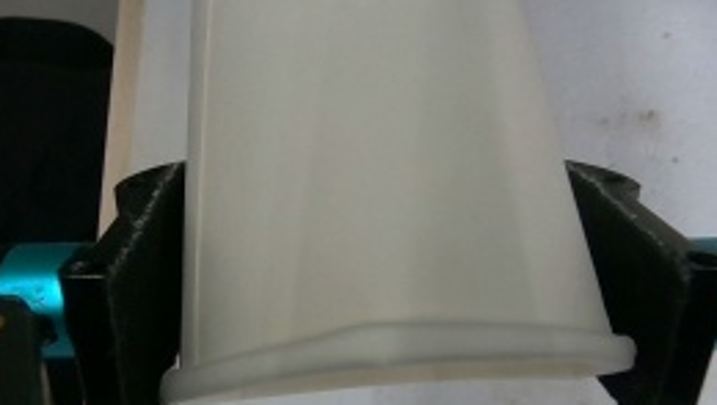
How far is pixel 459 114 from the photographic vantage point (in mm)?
88

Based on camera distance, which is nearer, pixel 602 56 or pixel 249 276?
pixel 249 276

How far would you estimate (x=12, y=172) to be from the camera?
0.366 m

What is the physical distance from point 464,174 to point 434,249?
0.012 meters

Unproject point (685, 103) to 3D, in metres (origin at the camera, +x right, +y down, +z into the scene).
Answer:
(0.128, -0.039, 0.246)

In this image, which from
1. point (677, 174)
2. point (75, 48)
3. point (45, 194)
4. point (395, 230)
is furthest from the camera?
point (75, 48)

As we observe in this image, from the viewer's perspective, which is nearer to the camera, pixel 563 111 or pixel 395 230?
pixel 395 230

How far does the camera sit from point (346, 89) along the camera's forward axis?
0.286ft

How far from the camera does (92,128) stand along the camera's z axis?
0.372m

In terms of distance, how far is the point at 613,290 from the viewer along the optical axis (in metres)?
0.094

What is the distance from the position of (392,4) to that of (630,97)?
18.6 cm

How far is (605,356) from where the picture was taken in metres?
0.082

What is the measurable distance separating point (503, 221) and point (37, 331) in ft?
0.203

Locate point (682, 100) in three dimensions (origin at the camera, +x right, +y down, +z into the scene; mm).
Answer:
(127, -40, 246)

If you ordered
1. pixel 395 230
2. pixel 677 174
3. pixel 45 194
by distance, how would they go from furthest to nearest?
pixel 45 194 > pixel 677 174 > pixel 395 230

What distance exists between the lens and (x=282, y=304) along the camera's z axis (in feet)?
0.252

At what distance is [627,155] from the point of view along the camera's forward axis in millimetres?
239

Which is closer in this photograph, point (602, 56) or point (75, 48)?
point (602, 56)

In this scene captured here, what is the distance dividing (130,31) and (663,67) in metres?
0.224

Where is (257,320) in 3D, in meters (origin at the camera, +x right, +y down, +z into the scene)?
(-0.013, 0.016, 0.077)

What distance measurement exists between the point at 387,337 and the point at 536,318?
0.021m

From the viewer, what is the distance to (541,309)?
0.263 feet

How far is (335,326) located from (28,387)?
1.38 inches
